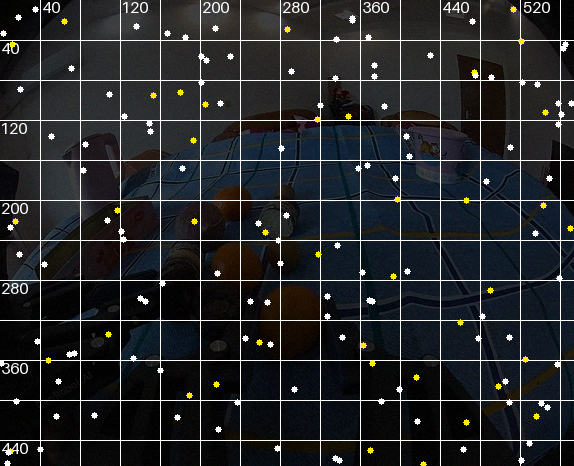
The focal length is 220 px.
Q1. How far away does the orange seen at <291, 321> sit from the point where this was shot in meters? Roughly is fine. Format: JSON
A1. {"result_m": 0.10}

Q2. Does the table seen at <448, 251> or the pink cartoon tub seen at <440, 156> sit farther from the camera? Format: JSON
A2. {"result": "pink cartoon tub"}

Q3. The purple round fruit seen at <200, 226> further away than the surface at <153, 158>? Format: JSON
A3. {"result": false}

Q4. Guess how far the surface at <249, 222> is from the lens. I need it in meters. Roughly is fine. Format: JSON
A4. {"result_m": 0.24}

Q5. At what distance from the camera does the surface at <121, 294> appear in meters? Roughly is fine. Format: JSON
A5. {"result_m": 0.11}

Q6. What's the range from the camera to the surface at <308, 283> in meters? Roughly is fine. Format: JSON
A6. {"result_m": 0.15}

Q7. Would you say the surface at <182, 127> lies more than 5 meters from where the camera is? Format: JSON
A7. {"result": false}

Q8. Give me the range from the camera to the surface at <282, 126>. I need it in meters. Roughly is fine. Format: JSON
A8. {"result_m": 2.68}

